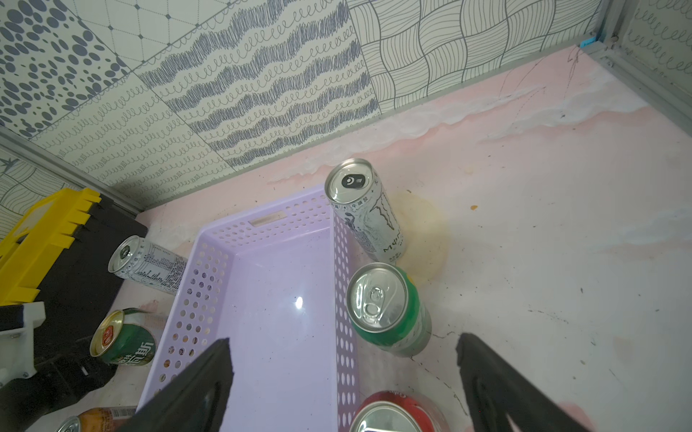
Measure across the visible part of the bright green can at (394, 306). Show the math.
Actual span: about 5.8 cm
Endpoints: (354, 328), (418, 295)
Apparent span = sqrt((418 - 354)^2 + (328 - 295)^2) = 72 px
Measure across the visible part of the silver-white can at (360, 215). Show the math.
Actual span: about 5.0 cm
Endpoints: (345, 223), (389, 202)
Apparent span = sqrt((389 - 345)^2 + (223 - 202)^2) = 49 px
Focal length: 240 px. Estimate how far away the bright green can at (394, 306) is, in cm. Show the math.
Depth = focal length * actual span / apparent span = 240 * 5.8 / 72 = 19.3 cm
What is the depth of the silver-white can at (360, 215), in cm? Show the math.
Depth = focal length * actual span / apparent span = 240 * 5.0 / 49 = 24.5 cm
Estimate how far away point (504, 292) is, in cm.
26.6
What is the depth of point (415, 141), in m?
0.43
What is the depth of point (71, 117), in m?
0.54
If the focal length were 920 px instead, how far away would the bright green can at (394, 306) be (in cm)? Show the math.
Depth = focal length * actual span / apparent span = 920 * 5.8 / 72 = 74.1 cm
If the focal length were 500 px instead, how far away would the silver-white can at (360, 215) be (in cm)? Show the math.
Depth = focal length * actual span / apparent span = 500 * 5.0 / 49 = 51.0 cm
